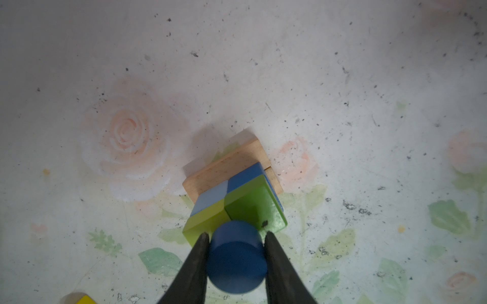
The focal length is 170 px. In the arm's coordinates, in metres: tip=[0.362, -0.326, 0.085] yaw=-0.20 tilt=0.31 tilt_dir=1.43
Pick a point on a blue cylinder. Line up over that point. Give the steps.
Blue cylinder: at (236, 259)
Spot straight below the gripper: (235, 245)
Offset right in the picture ≈ 0.001 m
Offset up in the picture ≈ 0.002 m
Picture right, in the arm's axes = (cos(yaw), sin(yaw)) = (cos(-0.20), sin(-0.20)) = (0.980, -0.199)
Picture up, in the arm's axes = (-sin(yaw), cos(yaw)) = (0.199, 0.980)
Move = offset right × picture right + offset up × picture up = 0.001 × (0.980, -0.199) + 0.002 × (0.199, 0.980) = (0.001, 0.002) m
Target = tip + move = (0.362, -0.326) + (0.001, 0.002) = (0.363, -0.324) m
Length of the move = √(0.001² + 0.002²) = 0.002 m
Lined up to begin with (within 0.02 m)? 0.002 < 0.02, so yes
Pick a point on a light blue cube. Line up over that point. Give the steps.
Light blue cube: at (211, 198)
Spot straight below the gripper: (235, 245)
Offset right in the picture ≈ -0.018 m
Offset up in the picture ≈ 0.010 m
Picture right, in the arm's axes = (cos(yaw), sin(yaw)) = (cos(-0.20), sin(-0.20)) = (0.980, -0.199)
Picture up, in the arm's axes = (-sin(yaw), cos(yaw)) = (0.199, 0.980)
Move = offset right × picture right + offset up × picture up = -0.018 × (0.980, -0.199) + 0.010 × (0.199, 0.980) = (-0.016, 0.013) m
Target = tip + move = (0.362, -0.326) + (-0.016, 0.013) = (0.346, -0.313) m
Length of the move = √((-0.016)² + 0.013²) = 0.021 m
Lined up to begin with (within 0.02 m)? 0.021 ≥ 0.02, so no
